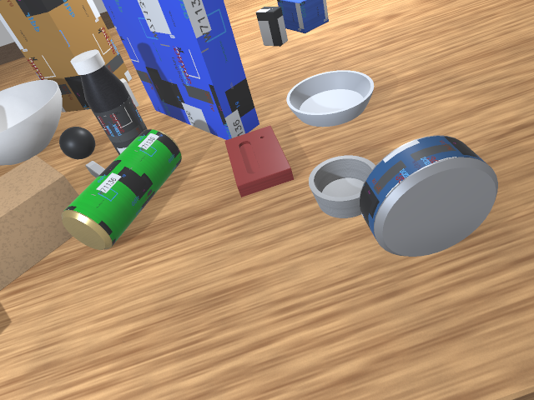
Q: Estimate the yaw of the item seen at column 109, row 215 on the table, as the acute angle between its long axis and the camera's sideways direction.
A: 67 degrees.
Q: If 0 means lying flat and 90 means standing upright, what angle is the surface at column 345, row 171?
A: 79 degrees.
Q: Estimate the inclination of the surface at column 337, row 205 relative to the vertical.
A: 10 degrees.
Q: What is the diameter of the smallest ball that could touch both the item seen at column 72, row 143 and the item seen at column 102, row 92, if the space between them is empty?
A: 52 mm.
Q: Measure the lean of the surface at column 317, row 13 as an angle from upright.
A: 0 degrees.
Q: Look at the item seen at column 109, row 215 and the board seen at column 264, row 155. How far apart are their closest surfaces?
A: 50 mm.
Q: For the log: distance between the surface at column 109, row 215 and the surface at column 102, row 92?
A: 142 mm.
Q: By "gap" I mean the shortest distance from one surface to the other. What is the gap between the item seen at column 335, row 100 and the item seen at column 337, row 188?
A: 81 mm.
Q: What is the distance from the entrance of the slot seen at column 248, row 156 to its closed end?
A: 4 mm.
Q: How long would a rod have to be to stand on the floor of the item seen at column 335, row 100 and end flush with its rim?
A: 19 mm.
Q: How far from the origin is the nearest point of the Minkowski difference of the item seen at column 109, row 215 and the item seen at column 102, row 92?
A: 8 mm.
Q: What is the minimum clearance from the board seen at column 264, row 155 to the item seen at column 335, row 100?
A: 31 mm.
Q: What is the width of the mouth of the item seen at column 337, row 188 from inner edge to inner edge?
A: 50 mm.
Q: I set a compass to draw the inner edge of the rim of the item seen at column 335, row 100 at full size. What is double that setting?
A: 94 mm.
